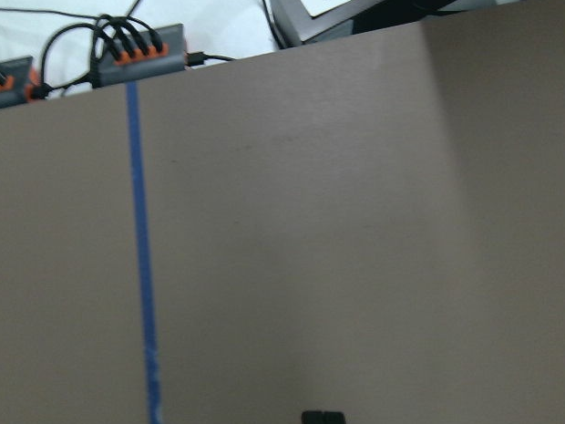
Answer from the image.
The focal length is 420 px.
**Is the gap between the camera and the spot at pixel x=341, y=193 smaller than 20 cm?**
Nope.

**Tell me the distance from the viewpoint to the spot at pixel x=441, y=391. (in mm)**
310 mm or so.

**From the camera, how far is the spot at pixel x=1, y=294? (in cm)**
Depth: 33.7 cm.

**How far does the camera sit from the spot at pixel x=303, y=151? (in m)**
Somewhere near 0.342 m.

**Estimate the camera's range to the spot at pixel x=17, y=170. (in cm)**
35.2 cm from the camera.

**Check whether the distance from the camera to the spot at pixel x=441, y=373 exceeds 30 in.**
Nope.

